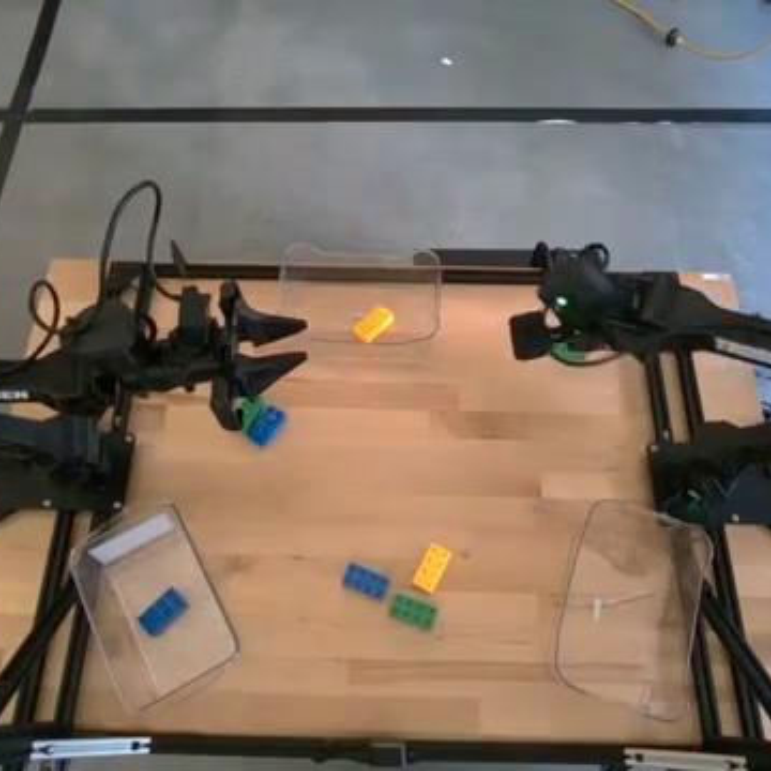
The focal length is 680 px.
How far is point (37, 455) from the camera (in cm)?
89.4
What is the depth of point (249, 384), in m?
0.733
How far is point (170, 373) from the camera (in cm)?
74.2
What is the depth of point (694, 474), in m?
0.930
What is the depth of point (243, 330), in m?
0.781
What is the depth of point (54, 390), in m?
0.736
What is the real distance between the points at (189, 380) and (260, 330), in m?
0.096
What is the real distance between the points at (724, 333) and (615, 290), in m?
0.130
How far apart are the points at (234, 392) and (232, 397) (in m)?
0.011
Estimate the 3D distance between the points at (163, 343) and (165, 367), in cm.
2.7
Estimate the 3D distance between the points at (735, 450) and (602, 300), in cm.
28.1
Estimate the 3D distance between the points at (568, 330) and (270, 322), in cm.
39.4
